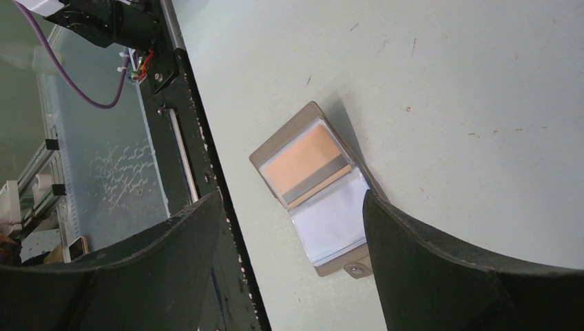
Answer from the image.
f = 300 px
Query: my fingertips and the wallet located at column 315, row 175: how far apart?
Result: approximately 16.1 centimeters
